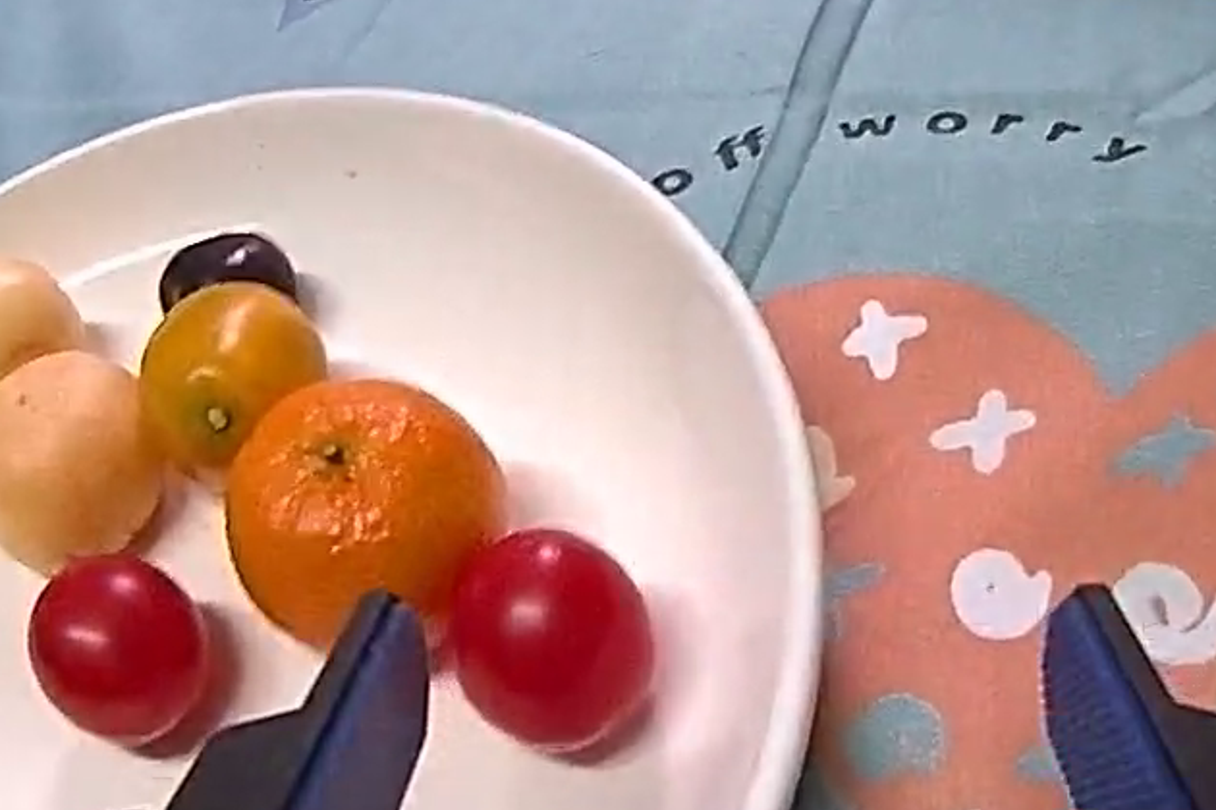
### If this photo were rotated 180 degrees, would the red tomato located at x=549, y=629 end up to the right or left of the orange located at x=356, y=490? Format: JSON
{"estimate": "left"}

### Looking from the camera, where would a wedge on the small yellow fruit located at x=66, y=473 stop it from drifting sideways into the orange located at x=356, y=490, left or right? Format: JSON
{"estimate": "right"}

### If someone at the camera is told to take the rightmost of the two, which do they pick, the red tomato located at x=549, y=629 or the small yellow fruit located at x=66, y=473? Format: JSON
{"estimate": "the red tomato"}

